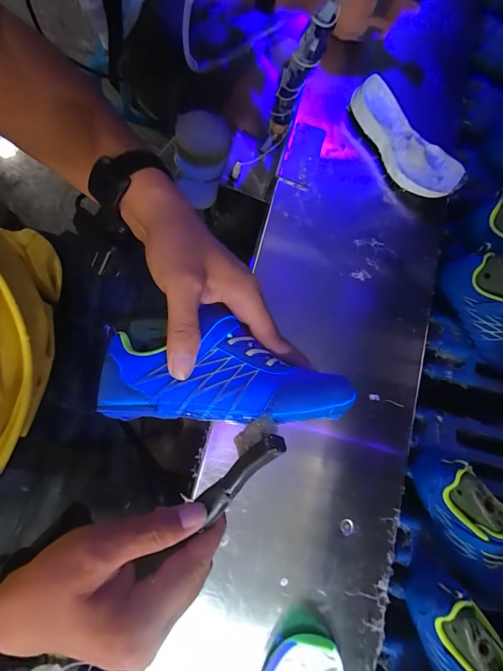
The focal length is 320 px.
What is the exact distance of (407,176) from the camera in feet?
1.41

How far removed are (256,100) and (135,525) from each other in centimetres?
63.2

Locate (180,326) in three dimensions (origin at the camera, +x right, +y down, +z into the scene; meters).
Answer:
(-0.046, -0.006, 0.210)

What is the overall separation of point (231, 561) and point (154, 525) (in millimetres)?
188

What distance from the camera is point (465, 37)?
1.874 feet

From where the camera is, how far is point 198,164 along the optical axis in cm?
43.3

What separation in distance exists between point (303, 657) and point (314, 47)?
0.59m

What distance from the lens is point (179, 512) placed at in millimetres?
207

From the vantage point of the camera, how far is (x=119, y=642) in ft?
0.56

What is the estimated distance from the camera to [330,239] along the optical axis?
0.41 metres

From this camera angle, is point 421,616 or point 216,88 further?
point 216,88

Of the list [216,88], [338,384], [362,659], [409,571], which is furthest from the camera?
[216,88]

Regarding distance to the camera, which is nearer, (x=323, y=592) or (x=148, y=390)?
(x=148, y=390)

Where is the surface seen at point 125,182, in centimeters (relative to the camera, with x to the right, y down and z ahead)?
(-9.4, -11.5, 24.2)

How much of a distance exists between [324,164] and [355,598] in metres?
0.51

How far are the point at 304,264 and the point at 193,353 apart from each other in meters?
0.24

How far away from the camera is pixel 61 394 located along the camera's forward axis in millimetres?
396

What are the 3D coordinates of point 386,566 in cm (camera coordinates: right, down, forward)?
(15.3, 26.2, 36.6)

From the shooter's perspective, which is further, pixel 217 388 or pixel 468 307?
pixel 468 307

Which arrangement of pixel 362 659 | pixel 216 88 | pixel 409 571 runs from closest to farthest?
pixel 362 659
pixel 409 571
pixel 216 88

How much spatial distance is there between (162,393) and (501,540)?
39.2 centimetres

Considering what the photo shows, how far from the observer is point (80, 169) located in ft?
0.86

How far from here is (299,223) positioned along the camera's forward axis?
0.41 m
